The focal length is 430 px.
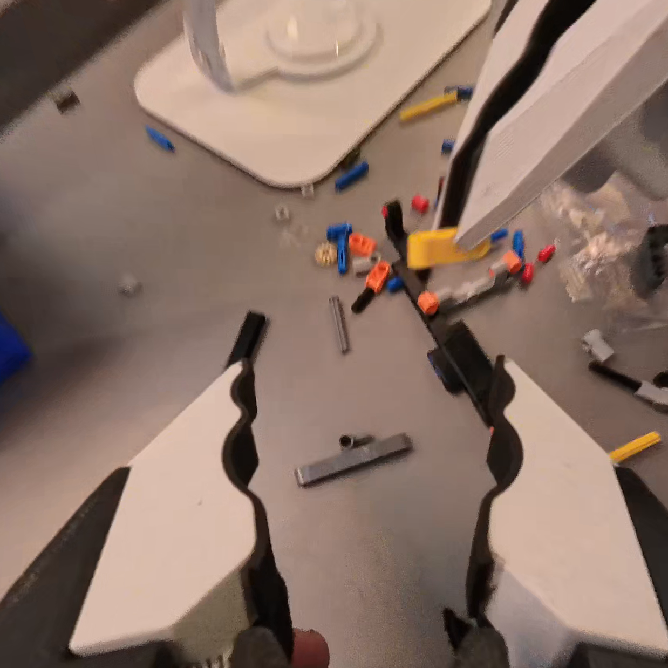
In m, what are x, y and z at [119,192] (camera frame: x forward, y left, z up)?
(0.308, 0.132, 0.083)

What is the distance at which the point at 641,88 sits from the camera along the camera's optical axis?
0.329 feet

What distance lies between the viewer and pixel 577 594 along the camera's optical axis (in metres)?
0.06

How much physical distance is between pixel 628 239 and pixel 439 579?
0.667 feet

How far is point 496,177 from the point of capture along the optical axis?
11.3 centimetres

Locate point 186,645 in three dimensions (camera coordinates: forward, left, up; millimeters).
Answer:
(57, 21, -45)

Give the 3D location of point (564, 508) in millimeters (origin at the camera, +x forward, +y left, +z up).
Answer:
(71, -42, -32)

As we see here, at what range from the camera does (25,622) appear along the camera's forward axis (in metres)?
0.06

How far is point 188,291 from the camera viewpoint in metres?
0.26

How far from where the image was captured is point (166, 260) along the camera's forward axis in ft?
0.91

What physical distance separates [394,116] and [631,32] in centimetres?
22.3

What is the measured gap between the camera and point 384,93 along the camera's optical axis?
31.1 centimetres

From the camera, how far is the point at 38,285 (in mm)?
281

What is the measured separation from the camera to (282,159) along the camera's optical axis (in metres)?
0.30
